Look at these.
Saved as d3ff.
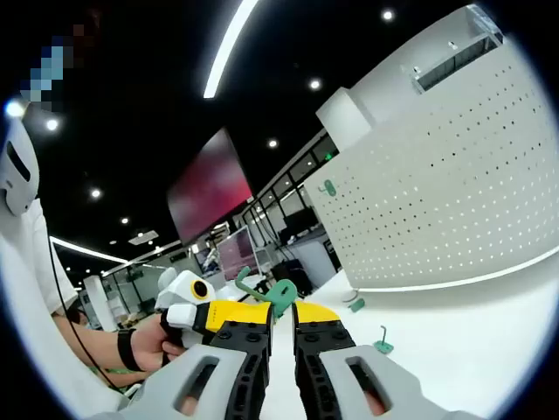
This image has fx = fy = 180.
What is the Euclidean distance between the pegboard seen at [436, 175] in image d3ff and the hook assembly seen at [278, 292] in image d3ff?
roughly 32.6 centimeters
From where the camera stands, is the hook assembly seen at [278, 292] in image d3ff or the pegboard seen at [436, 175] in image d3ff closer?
The closer one is the hook assembly.
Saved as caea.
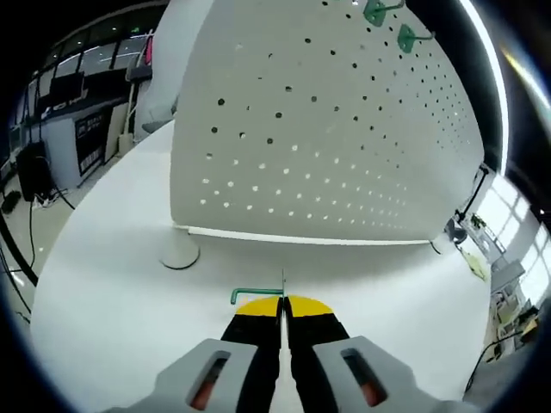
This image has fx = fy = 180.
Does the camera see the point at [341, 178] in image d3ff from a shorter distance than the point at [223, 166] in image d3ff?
yep
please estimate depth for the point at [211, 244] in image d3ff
Close to 534.9 centimeters.
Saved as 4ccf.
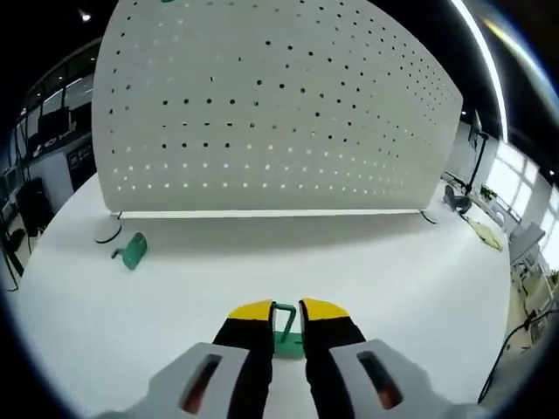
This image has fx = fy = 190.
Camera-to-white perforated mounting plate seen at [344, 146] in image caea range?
The white perforated mounting plate seen at [344, 146] in image caea sits about 17.8 centimeters away.
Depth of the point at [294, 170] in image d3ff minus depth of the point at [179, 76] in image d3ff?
by 350.0 centimeters
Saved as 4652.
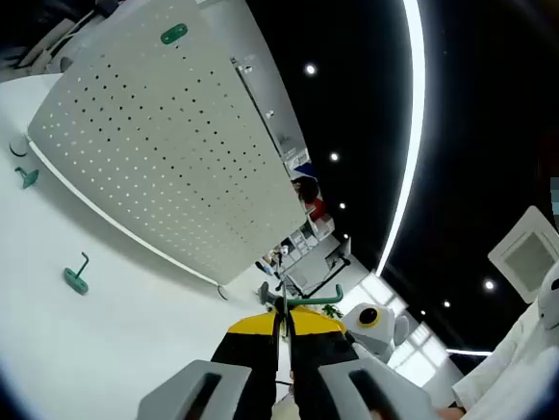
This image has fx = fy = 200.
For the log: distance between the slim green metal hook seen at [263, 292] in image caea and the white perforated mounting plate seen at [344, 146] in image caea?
approx 17.5 centimeters
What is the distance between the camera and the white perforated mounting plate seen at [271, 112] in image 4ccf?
Looks like 18.8 centimeters.
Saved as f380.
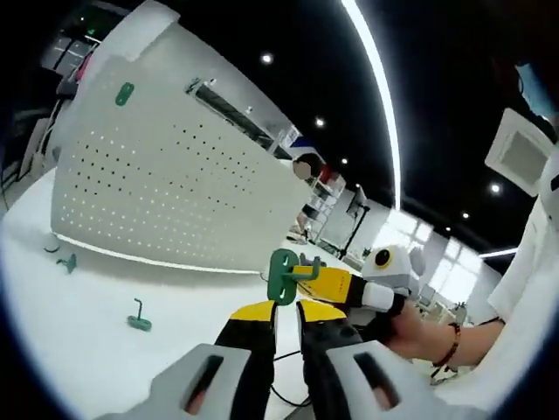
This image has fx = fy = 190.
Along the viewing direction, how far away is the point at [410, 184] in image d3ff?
It's about 28.9 centimeters away.
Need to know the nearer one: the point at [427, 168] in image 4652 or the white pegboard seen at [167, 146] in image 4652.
The white pegboard seen at [167, 146] in image 4652, I think.
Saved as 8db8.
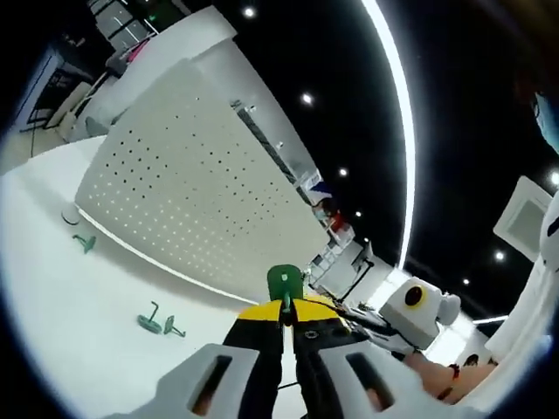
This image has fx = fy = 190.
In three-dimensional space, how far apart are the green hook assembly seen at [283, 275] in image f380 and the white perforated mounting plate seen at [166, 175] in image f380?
It's about 31.9 centimeters.
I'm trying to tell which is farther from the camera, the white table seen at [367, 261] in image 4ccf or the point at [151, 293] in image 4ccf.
I'd go with the white table seen at [367, 261] in image 4ccf.
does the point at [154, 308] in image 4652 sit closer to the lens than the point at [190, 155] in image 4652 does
yep
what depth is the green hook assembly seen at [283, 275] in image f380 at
The camera is 13.3 centimeters from the green hook assembly seen at [283, 275] in image f380.
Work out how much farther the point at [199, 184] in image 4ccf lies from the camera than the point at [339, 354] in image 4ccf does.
I'd say 16.3 centimeters.
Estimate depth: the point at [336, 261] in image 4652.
Approximately 226.5 centimeters.
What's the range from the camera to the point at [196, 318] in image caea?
12.8 centimeters or so.
